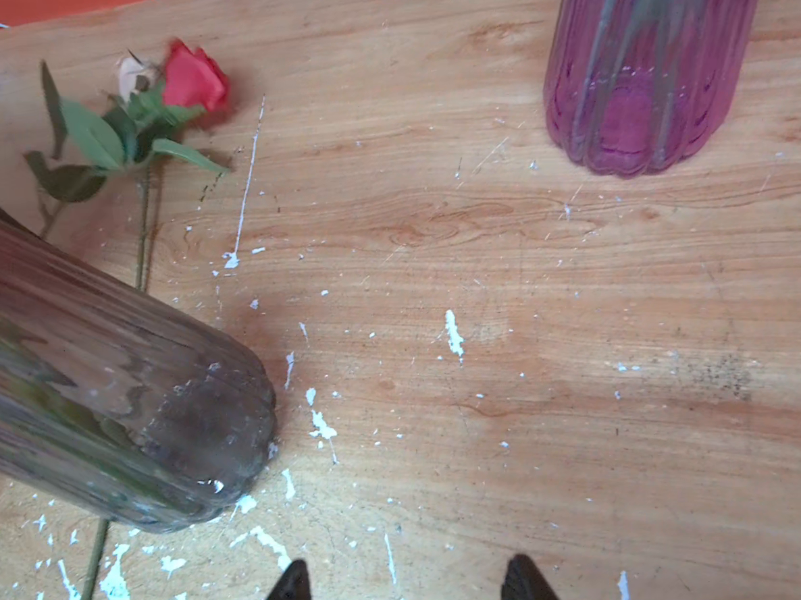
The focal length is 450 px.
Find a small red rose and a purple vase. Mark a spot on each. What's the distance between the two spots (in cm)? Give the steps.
Small red rose: at (194, 79), depth ≈ 37.5 cm
Purple vase: at (643, 67), depth ≈ 23.3 cm
Gap in the image plane ≈ 30.5 cm
Depth gap = 37.5 - 23.3 = 14.2 cm
Distance = sqrt(gap in the image plane^2 + depth gap^2) = sqrt(30.5^2 + 14.2^2) = 33.6 cm
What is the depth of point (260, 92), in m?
0.417
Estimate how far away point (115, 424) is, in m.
0.174
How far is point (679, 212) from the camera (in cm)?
26.8
